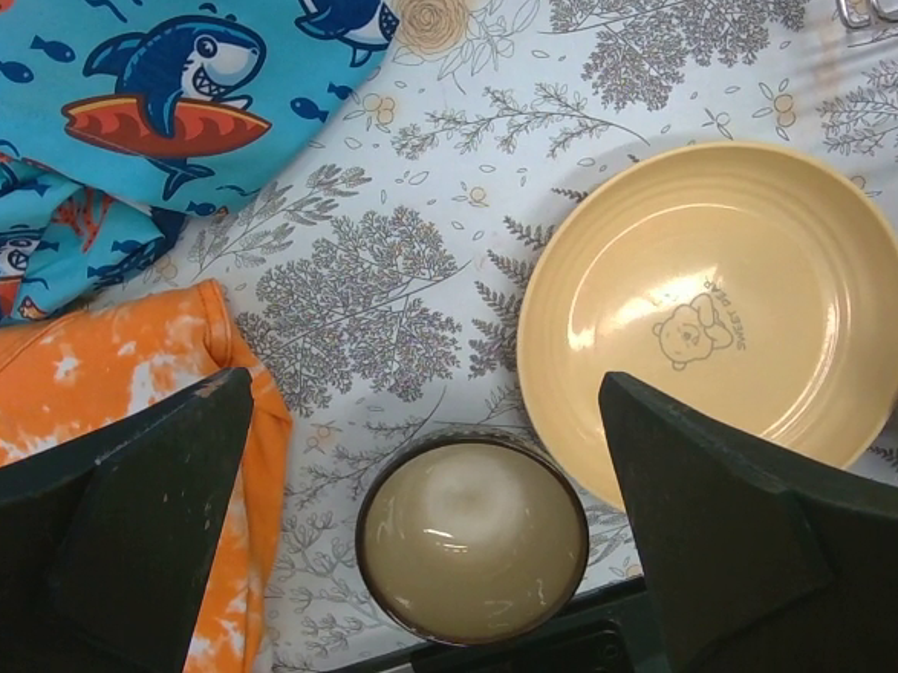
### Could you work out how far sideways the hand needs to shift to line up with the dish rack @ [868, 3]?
21.8 centimetres to the right

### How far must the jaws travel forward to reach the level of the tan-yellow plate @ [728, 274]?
Roughly 13.6 centimetres

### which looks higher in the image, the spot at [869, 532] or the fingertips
The fingertips

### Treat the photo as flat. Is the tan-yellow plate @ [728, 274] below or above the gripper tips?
Above

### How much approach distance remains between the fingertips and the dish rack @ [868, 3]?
Roughly 22.7 centimetres

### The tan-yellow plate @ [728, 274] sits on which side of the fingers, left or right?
Right

